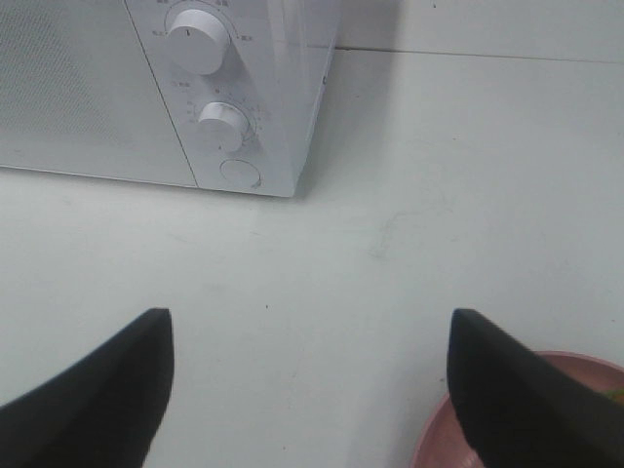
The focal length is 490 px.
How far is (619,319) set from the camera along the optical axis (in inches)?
14.71

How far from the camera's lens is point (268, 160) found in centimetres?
40.5

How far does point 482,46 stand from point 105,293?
48.8cm

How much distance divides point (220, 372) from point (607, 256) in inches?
12.83

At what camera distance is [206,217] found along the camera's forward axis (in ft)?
1.49

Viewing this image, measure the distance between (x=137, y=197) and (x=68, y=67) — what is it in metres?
0.14

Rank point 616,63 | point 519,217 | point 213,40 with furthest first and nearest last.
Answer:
point 616,63, point 519,217, point 213,40

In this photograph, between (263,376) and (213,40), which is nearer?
(213,40)

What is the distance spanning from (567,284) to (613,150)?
0.548ft

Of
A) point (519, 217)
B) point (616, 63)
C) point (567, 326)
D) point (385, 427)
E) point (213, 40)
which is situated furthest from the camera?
point (616, 63)

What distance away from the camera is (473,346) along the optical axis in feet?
0.35

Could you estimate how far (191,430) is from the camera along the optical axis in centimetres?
34.4

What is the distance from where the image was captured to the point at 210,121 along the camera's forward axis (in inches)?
14.04

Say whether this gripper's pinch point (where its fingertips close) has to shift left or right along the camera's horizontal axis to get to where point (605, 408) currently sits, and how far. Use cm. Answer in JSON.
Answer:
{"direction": "right", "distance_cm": 4.6}

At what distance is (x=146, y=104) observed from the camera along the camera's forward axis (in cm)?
37.9

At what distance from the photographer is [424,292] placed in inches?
15.57

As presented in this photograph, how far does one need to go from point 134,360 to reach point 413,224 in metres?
0.36

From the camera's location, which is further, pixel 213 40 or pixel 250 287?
pixel 250 287

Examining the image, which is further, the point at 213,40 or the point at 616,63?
the point at 616,63

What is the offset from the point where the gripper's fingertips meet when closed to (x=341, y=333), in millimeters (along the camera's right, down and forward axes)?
(23, 61, 259)

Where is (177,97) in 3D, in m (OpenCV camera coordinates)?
(-0.101, -0.088, 0.366)

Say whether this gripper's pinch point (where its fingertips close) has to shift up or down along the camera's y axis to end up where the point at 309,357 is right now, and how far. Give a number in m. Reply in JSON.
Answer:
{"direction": "down", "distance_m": 0.076}

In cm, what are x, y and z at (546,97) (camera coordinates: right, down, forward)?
(24.9, -12.6, 52.3)

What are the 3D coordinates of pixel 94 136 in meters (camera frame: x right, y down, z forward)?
(-0.189, -0.068, 0.424)

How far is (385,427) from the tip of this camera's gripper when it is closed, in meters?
0.25

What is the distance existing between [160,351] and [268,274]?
30.8 centimetres

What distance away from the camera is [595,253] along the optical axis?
0.41 m
